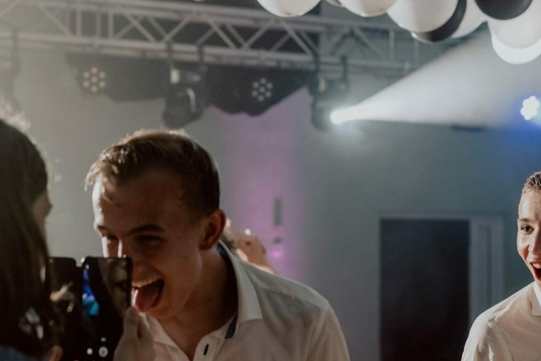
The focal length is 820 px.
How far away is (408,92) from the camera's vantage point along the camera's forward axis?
8.79 meters

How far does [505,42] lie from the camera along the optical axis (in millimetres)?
4797

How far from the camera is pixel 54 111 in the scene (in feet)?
26.5

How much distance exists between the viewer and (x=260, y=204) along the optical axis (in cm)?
868

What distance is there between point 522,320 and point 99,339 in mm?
1650

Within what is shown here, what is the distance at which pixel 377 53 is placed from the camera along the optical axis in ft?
26.3

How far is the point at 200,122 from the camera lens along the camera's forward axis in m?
8.61

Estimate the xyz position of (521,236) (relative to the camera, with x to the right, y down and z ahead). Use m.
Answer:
(0.75, 0.17, 2.51)

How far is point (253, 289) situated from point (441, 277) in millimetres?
7974

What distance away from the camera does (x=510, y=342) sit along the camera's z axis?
239cm

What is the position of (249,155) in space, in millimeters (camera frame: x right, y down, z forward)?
(-232, -254, 8748)

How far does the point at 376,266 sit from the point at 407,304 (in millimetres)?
576

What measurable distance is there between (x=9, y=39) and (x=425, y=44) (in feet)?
13.6

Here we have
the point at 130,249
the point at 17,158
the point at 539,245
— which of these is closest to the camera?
the point at 17,158

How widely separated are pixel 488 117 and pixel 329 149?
6.27 ft

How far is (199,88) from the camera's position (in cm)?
742

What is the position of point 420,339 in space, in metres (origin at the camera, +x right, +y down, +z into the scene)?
(1.67, 1.78, 9.15)

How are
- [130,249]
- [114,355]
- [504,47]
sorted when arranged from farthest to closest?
[504,47]
[130,249]
[114,355]

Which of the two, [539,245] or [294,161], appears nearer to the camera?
[539,245]

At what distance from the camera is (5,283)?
0.87 metres

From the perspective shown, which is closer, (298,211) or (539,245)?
(539,245)

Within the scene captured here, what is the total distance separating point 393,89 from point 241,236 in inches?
204
